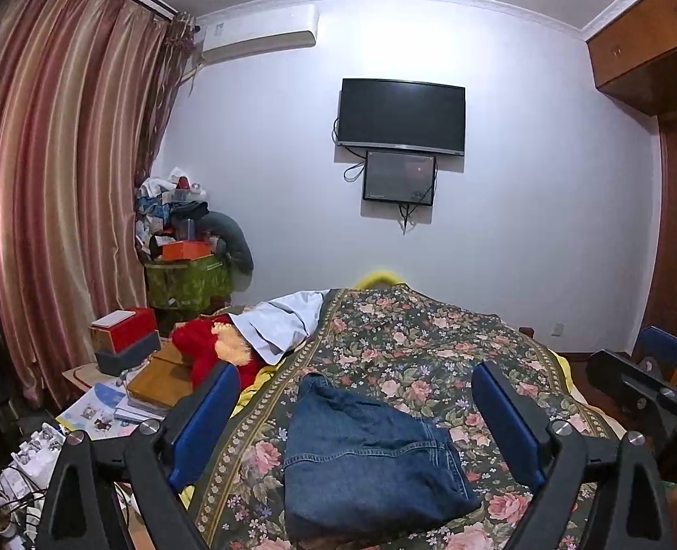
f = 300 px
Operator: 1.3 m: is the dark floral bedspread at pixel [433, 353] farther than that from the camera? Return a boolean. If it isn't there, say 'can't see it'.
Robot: False
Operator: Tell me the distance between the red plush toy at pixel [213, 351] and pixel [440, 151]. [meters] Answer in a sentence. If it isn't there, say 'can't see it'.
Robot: The real-world distance between the red plush toy at pixel [213, 351] and pixel [440, 151] is approximately 1.54 m.
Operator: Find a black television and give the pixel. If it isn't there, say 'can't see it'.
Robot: [401, 116]
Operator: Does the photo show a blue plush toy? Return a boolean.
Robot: False
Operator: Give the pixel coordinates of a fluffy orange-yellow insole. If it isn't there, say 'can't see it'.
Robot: can't see it
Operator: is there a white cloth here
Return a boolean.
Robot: True
